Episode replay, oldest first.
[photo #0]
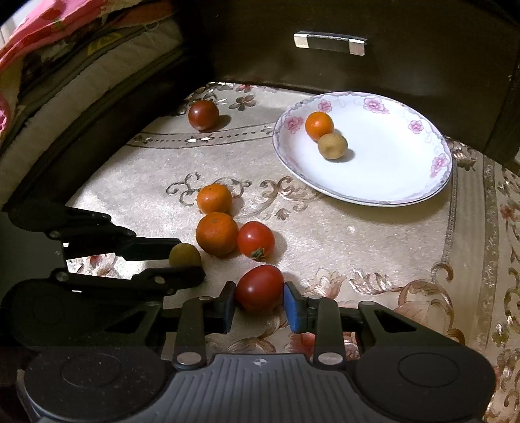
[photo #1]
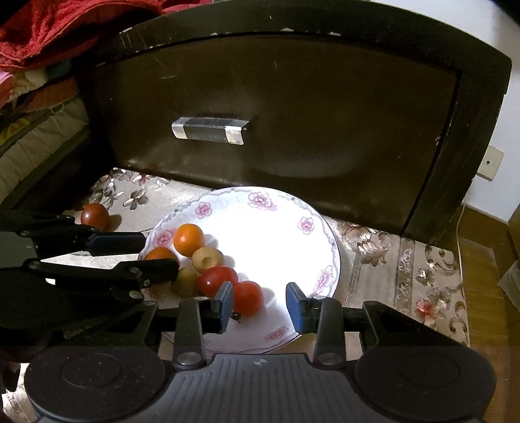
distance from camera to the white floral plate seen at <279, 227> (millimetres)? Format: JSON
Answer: {"answer_mm": 243}
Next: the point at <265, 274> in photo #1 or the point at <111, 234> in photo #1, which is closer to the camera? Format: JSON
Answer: {"answer": "point at <111, 234> in photo #1"}
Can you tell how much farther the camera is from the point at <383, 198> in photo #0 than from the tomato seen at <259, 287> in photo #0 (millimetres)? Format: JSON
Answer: {"answer_mm": 54}
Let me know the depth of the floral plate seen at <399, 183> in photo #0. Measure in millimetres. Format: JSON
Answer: {"answer_mm": 194}
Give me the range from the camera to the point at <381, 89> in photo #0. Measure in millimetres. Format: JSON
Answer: {"answer_mm": 236}
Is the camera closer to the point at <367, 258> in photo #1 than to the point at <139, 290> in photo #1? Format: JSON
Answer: {"answer": false}
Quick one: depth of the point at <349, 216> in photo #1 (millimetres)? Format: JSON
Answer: {"answer_mm": 251}
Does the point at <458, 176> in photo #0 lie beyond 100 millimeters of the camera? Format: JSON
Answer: {"answer": true}
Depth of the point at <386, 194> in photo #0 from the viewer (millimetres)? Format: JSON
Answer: {"answer_mm": 189}
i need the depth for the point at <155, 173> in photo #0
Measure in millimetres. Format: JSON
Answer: {"answer_mm": 267}
